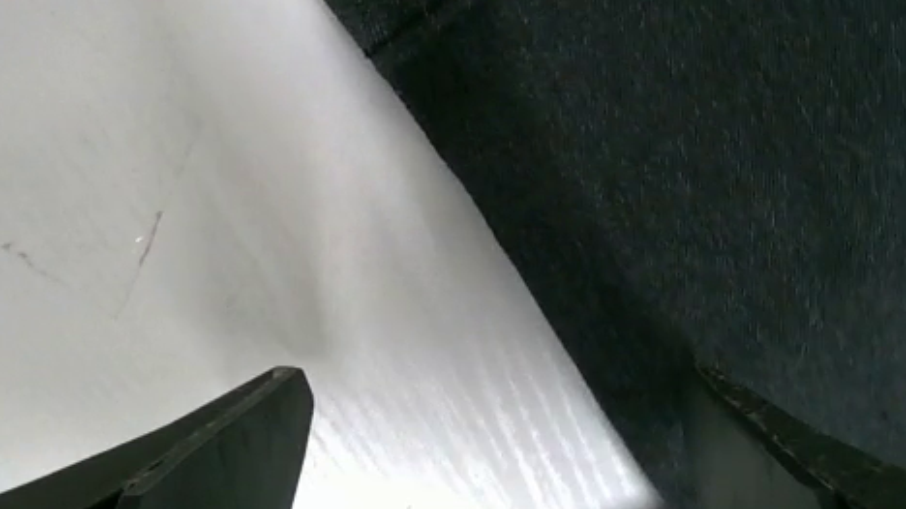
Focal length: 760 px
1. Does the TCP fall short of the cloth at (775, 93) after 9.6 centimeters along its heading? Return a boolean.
false
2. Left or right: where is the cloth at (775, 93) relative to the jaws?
right
